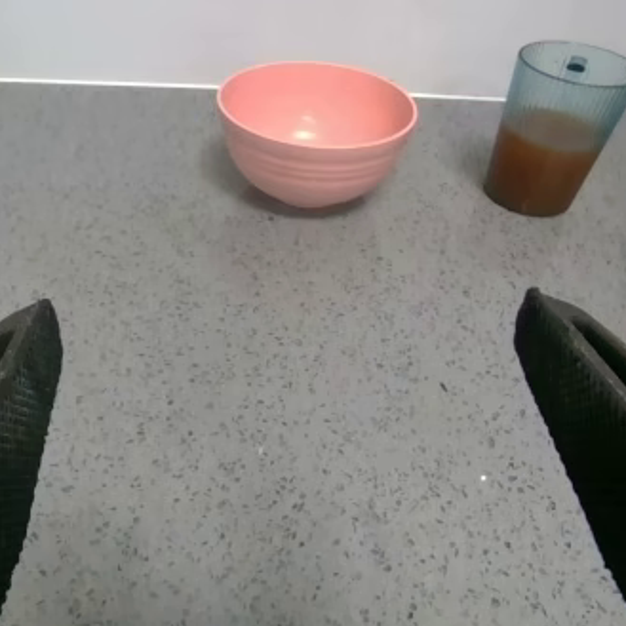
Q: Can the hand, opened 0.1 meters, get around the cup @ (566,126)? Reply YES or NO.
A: YES
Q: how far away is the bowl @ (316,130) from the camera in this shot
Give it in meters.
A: 0.520 meters
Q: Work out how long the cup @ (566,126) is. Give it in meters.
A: 0.130 meters
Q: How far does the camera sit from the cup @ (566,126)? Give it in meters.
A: 0.430 meters
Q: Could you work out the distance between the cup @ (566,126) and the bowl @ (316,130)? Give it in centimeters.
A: 19.0 centimeters
